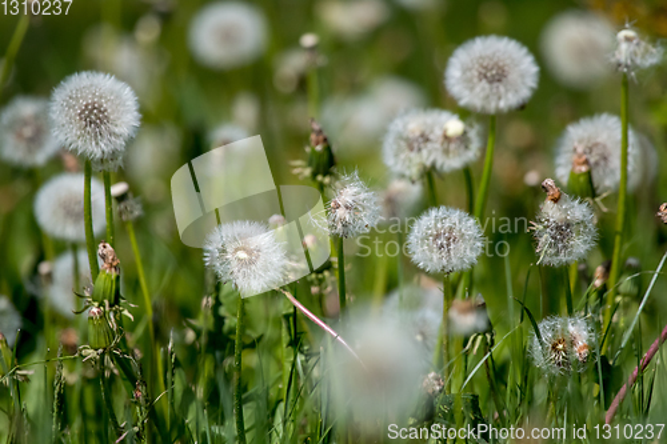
(1) Am I right that the dandelion seed @ (95, 118) is wider than 2 centimetres?
Solution: Yes
(2) Can I get the width of the thin curved stem @ (90, 223) in cm?
Solution: 0.3
(3) Next, the distance between the dandelion seed @ (95, 118) and the thin curved stem @ (90, 223). Use cm.
Solution: 4.9
(4) How far into the scene is the thin curved stem @ (90, 223), counting from the camera in cm?
Solution: 48.1
